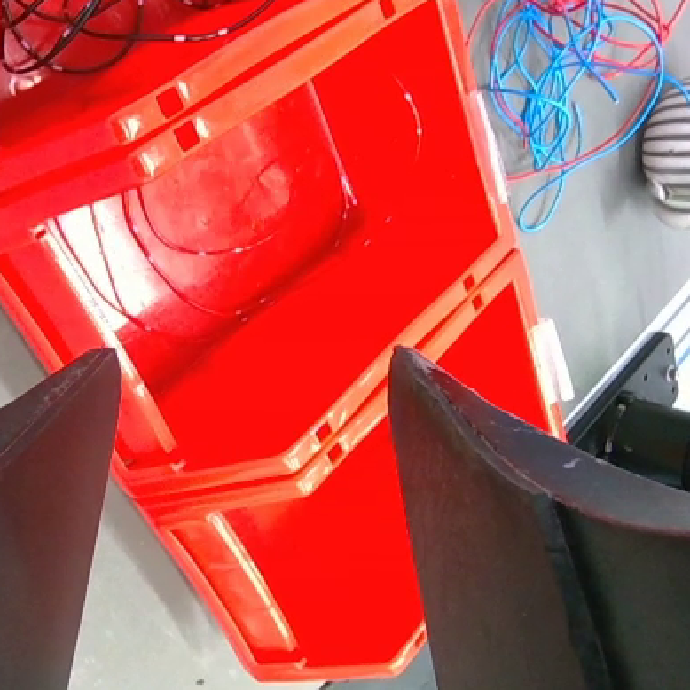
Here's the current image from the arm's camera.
To grab the red divided bin near (300,563), do I steer left or right?
[A] left [B] right
B
Does the red compartment tray near (332,217) appear on the left or right relative to the tool tip?
[A] left [B] right
B
Going 1.2 cm along the direction the fingers point: short of the red divided bin near (300,563) still?
[A] Yes [B] No
A
